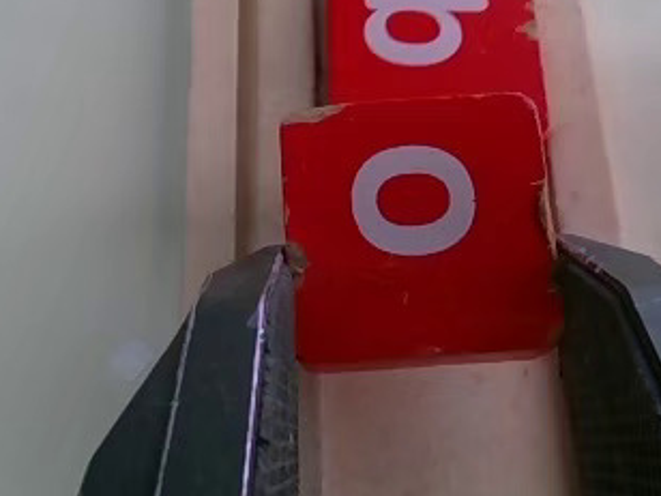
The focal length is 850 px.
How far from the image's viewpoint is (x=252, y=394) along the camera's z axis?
6.8cm

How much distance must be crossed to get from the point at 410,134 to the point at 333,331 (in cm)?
2.5

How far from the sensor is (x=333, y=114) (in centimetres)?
9.9

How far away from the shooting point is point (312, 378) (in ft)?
0.353

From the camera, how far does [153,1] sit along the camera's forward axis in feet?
0.438

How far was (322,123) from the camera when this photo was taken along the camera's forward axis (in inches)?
3.87

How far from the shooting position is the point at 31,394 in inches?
4.41

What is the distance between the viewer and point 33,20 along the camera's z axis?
0.132 m

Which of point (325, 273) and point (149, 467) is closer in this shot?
point (149, 467)

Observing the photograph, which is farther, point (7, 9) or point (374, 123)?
point (7, 9)

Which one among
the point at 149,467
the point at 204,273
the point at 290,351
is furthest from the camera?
the point at 204,273

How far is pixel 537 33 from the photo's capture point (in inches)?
4.67

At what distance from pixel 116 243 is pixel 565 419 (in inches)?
2.55

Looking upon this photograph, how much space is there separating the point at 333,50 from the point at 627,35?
0.049m

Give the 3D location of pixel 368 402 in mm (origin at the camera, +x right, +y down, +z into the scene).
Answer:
(5, 19, 107)

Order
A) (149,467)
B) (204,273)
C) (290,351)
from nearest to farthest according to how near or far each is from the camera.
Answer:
1. (149,467)
2. (290,351)
3. (204,273)

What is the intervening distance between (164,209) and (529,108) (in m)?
0.053

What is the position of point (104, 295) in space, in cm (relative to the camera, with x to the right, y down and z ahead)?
(-3.1, 0.6, 11.7)

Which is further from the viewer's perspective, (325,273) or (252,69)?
(252,69)

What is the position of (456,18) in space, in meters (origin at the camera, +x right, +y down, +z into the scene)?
(0.018, -0.032, 0.118)

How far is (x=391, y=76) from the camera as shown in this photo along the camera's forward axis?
114 mm
